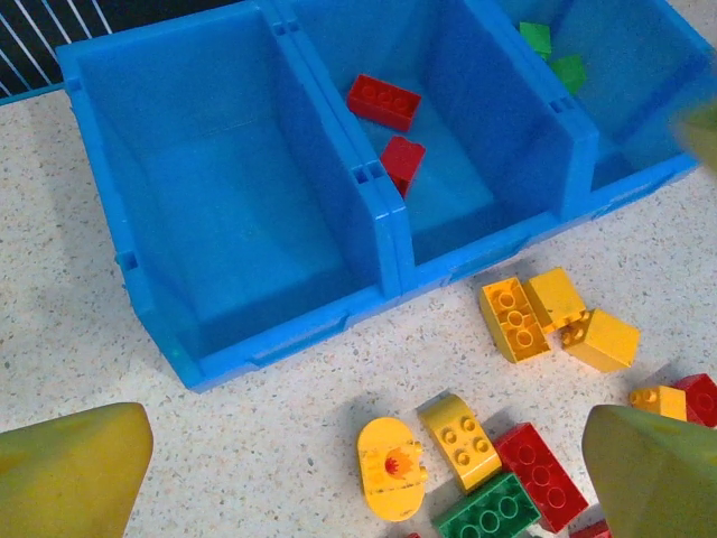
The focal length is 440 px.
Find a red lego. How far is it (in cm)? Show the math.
Pixel: (527, 456)
Opposite edges: (526, 486), (558, 464)
Apparent size = √((558 - 526)² + (486 - 464)²) = 39 px
Real size ≈ 2.8 cm
Distance from the camera = focal length × real size / apparent size = 440 × 2.8 / 39 = 31.6 cm
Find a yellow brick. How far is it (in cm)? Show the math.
Pixel: (449, 420)
Opposite edges: (442, 453), (482, 429)
Apparent size = √((482 - 442)² + (453 - 429)²) = 47 px
Real size ≈ 3.3 cm
Distance from the camera = focal length × real size / apparent size = 440 × 3.3 / 47 = 30.9 cm
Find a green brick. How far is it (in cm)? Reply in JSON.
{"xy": [499, 510], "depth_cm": 28.6}
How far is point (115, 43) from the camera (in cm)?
29.6
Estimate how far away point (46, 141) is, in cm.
39.2
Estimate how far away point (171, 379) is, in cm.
32.3
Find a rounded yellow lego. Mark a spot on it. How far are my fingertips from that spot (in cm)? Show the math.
Where the fingertips would meet: pixel (364, 428), depth ≈ 9.3 cm
Rounded yellow lego: pixel (394, 476), depth ≈ 28.1 cm
Forward = object depth - fingertip depth = 28.1 - 9.3 = 18.8 cm
Right of the fingertips ≈ 2.2 cm
Down from the fingertips ≈ 10.1 cm
Distance = √(forward² + right² + down²) = √(18.8² + 2.2² + 10.1²) = 21.5 cm
